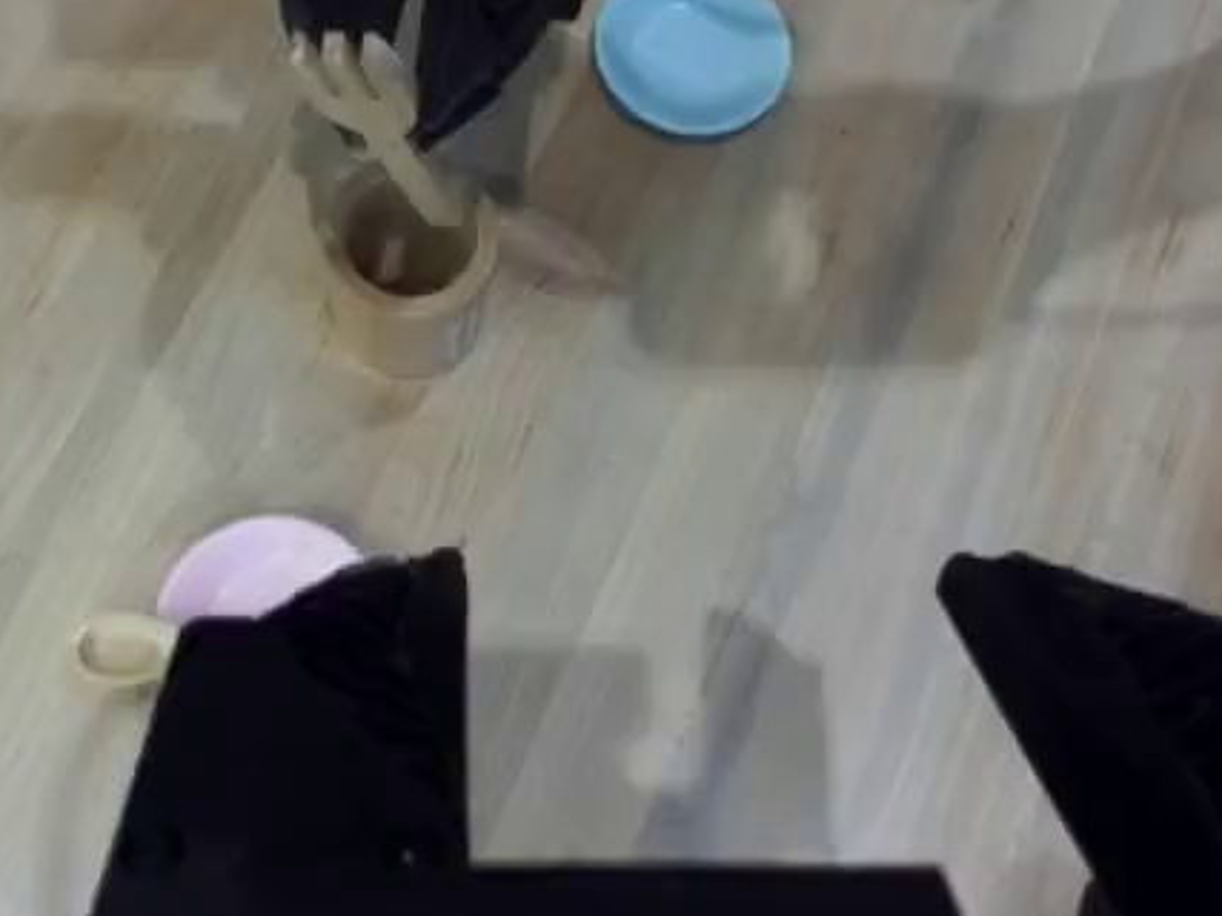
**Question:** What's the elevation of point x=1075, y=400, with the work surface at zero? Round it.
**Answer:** 0 cm.

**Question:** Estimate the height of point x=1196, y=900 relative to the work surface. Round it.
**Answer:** 28 cm.

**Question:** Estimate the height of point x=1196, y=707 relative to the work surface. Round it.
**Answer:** 27 cm.

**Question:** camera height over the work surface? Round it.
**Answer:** 37 cm.

